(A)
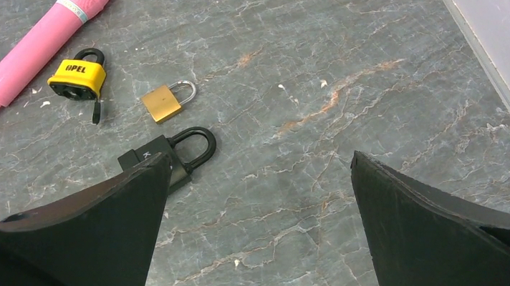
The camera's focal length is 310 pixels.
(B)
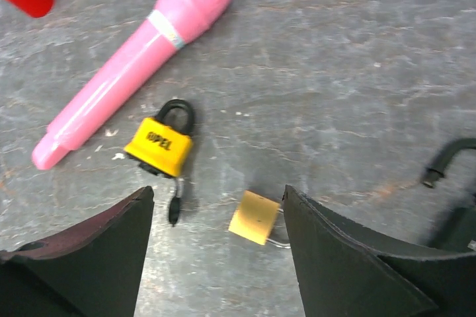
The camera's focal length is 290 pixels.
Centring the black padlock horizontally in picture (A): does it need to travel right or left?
right
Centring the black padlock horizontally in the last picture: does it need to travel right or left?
left
